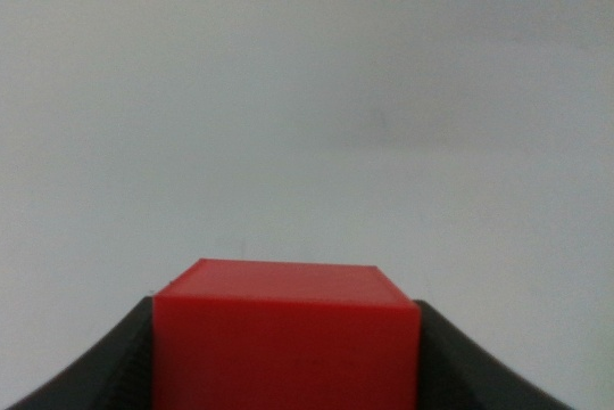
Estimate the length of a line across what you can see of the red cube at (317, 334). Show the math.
Actual size ~ 5.2 cm
Edge pixels: (154, 334), (418, 334)
Apparent size = 418 - 154 = 264 px
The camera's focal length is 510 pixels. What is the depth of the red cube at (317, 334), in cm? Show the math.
Distance from the camera = focal length * actual size / apparent size = 510 * 5.2 / 264 = 10.0 cm
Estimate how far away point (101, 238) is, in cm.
26.2
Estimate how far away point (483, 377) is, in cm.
8.3
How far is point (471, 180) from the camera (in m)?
0.283
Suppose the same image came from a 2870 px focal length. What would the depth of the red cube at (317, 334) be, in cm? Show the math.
Distance from the camera = focal length * actual size / apparent size = 2870 * 5.2 / 264 = 56.5 cm
